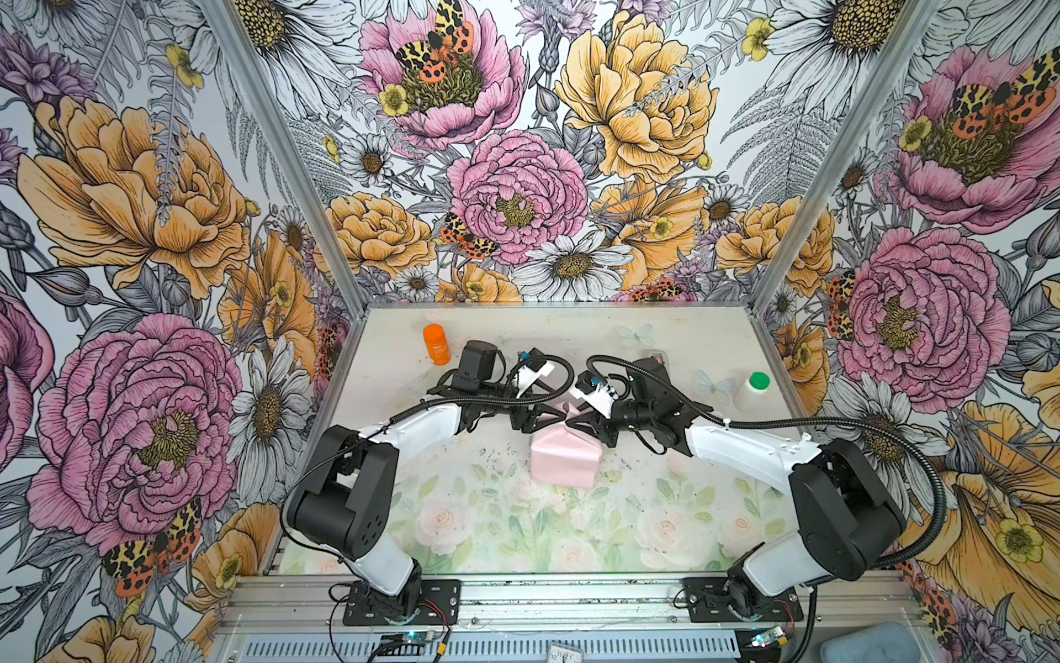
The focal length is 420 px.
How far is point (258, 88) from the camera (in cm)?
81.0
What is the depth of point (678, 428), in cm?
64.6
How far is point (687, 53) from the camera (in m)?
0.810
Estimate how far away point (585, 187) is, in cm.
101.2
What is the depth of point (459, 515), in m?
0.855
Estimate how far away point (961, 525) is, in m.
0.681
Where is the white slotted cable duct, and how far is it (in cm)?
(604, 646), 71.3 cm
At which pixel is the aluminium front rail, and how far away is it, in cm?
(579, 601), 76.5 cm
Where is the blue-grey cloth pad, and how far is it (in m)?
(891, 640), 0.687 m
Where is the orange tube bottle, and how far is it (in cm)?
(436, 341), 105.1 cm
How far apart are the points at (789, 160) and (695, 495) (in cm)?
78.2
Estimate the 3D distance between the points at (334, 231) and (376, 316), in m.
0.264
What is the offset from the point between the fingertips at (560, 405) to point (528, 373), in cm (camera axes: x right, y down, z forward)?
-6.1, -6.9, -8.1
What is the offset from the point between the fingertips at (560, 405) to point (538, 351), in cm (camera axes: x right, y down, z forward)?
-4.2, -10.8, -7.3
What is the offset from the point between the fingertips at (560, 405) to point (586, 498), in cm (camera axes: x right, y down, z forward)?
5.6, 20.1, 4.0
